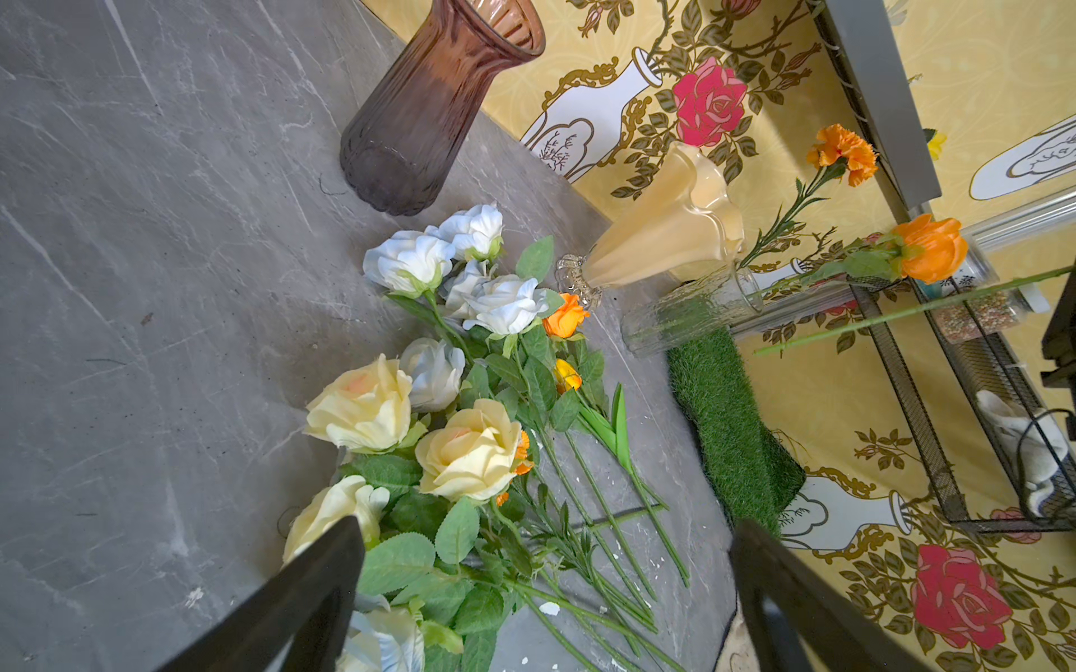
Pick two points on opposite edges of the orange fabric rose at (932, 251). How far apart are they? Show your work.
True size ≈ 7.6 cm
Opposite edges: (921, 215), (941, 279)
Apparent size = √((941 − 921)² + (279 − 215)²) = 67 px
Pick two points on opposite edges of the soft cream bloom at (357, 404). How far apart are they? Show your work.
True size ≈ 5.7 cm
Opposite edges: (338, 378), (389, 448)
Apparent size = √((389 − 338)² + (448 − 378)²) = 87 px
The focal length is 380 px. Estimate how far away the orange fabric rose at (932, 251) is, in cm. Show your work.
Depth = focal length × true size / apparent size = 380 × 7.6 / 67 = 43.1 cm
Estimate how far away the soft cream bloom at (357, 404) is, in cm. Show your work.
Depth = focal length × true size / apparent size = 380 × 5.7 / 87 = 24.9 cm
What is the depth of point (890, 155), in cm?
44.6
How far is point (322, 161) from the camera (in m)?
0.375
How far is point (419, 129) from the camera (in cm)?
33.2
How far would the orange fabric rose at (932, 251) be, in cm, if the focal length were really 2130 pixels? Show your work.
Depth = focal length × true size / apparent size = 2130 × 7.6 / 67 = 241.6 cm
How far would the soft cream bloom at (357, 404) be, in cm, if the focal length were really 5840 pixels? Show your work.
Depth = focal length × true size / apparent size = 5840 × 5.7 / 87 = 382.6 cm
